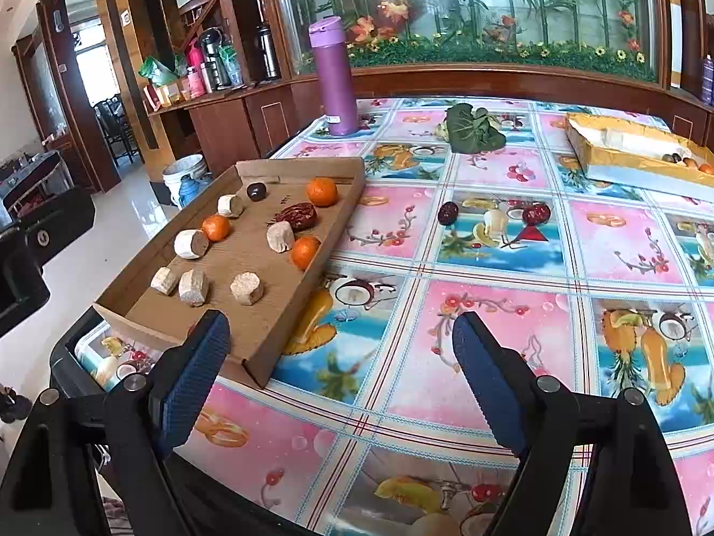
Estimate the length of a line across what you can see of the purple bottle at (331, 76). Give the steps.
True size ≈ 6.0 cm
Opposite edges: (318, 79), (351, 73)
Apparent size = √((351 - 318)² + (79 - 73)²) = 34 px
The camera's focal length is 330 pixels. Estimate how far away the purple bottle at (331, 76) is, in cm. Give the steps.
Distance = focal length × true size / apparent size = 330 × 6.0 / 34 = 58.2 cm
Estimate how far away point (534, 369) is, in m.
0.182
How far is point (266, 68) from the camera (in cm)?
162.9
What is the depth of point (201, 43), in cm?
164.8
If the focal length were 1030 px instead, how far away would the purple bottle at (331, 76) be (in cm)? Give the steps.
Distance = focal length × true size / apparent size = 1030 × 6.0 / 34 = 181.8 cm
